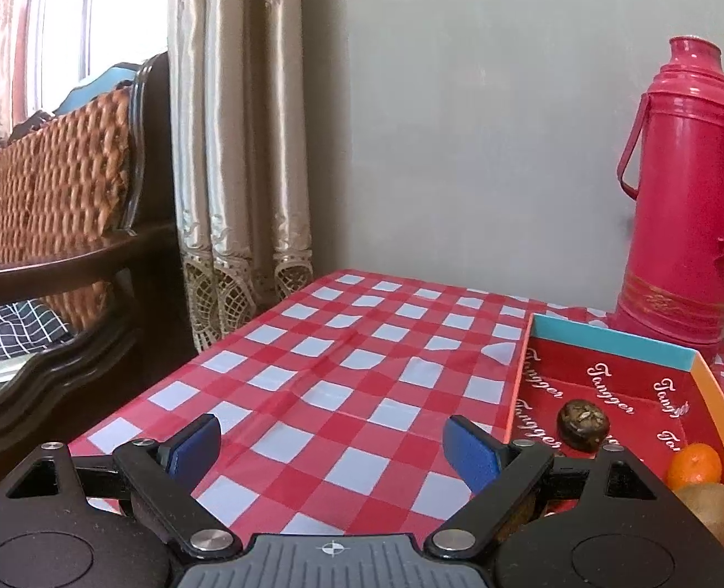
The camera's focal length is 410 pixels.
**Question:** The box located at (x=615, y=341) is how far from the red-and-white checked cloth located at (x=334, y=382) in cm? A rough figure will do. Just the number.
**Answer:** 25

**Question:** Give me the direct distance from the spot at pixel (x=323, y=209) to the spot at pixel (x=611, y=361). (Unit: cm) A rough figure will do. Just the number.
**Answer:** 50

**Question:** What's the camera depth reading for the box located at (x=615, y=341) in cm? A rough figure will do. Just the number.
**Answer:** 31

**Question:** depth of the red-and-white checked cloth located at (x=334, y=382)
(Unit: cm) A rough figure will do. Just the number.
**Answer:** 34

